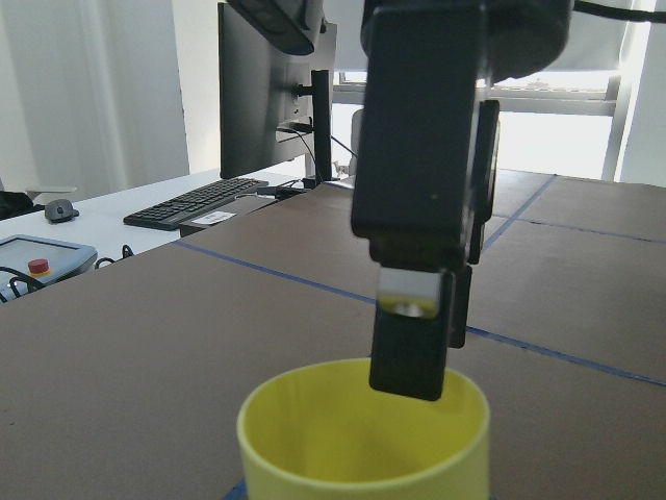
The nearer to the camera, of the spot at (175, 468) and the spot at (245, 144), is the spot at (175, 468).
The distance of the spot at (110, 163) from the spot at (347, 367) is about 95.6 inches.
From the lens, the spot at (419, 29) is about 4.8 inches away.
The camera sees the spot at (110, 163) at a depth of 90.8 inches.
